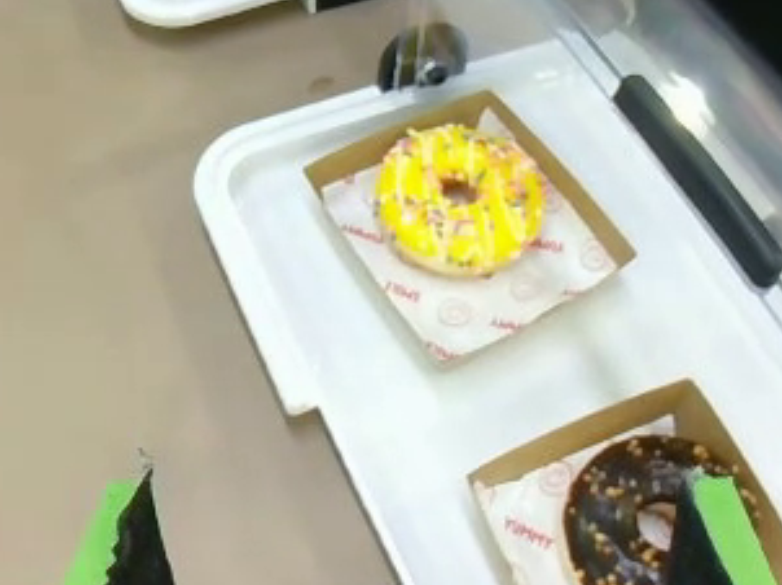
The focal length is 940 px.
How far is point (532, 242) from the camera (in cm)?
50.3
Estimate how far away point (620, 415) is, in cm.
44.1
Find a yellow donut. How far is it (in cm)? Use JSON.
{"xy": [457, 192], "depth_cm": 51.2}
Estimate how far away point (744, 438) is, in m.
0.463
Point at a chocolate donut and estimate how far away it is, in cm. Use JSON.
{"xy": [635, 477], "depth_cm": 42.1}
